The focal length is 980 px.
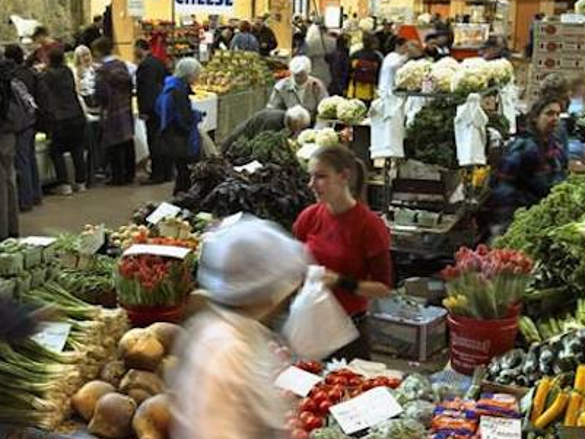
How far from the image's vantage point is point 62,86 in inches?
404

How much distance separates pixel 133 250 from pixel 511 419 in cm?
190

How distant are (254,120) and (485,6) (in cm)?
1766

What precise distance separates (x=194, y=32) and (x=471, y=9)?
7980mm

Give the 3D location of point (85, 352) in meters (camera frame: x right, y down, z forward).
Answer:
(-0.83, 0.53, 3.89)

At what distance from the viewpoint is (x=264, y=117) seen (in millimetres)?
8808

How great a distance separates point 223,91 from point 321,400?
33.7 feet

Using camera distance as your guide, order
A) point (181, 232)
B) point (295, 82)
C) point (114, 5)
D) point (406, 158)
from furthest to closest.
point (114, 5)
point (295, 82)
point (406, 158)
point (181, 232)

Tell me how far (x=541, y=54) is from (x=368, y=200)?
434 cm

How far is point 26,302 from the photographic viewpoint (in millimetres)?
4106

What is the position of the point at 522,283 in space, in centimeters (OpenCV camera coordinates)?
(98, 27, 424)

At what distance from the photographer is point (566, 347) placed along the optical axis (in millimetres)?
3839

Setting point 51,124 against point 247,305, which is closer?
point 247,305

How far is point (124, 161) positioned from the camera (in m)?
11.5

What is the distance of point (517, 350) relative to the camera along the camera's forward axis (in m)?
4.08

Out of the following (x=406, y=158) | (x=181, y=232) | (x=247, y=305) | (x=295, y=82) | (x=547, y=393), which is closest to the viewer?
(x=247, y=305)

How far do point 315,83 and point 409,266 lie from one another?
3.29m

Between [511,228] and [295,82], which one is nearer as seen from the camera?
[511,228]

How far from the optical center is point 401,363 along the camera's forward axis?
518 cm

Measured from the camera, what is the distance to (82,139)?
10954mm

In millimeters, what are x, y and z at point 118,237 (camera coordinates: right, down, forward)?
(-971, 98, 5471)

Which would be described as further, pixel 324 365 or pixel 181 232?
pixel 181 232

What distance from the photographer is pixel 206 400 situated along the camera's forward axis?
84.7 inches
